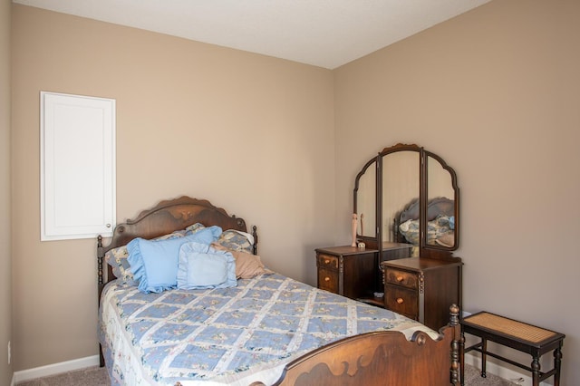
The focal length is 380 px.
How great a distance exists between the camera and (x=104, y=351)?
8.84 ft

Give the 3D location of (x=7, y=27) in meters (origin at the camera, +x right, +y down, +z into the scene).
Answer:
(-1.92, -1.13, 2.61)

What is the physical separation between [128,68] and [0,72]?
1.11 m

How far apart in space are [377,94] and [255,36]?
1.32 meters

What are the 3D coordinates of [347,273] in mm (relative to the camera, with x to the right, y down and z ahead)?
(537, 748, 3566)

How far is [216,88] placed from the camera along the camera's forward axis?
3688 mm

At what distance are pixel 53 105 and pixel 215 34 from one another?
1.46m

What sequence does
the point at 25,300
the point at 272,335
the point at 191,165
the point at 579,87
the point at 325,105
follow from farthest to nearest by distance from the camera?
the point at 325,105
the point at 191,165
the point at 25,300
the point at 579,87
the point at 272,335

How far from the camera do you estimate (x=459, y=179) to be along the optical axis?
306cm

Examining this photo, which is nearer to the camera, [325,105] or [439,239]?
[439,239]

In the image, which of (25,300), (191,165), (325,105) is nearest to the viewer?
(25,300)

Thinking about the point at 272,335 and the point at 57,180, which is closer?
the point at 272,335

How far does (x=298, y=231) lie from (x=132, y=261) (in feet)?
6.05

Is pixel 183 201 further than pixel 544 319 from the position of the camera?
Yes

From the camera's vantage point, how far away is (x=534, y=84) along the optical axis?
2.59 metres

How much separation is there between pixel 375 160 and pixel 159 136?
2.05 metres

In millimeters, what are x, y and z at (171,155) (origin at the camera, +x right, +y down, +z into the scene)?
(-1063, -338, 3438)

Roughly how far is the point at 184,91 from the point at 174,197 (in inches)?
38.2

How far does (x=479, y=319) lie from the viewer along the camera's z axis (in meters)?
2.65

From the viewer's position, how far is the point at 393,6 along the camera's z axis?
292cm

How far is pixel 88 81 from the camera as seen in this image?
3092 millimetres

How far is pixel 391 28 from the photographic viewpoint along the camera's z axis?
3.30m

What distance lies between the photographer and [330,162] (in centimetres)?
441
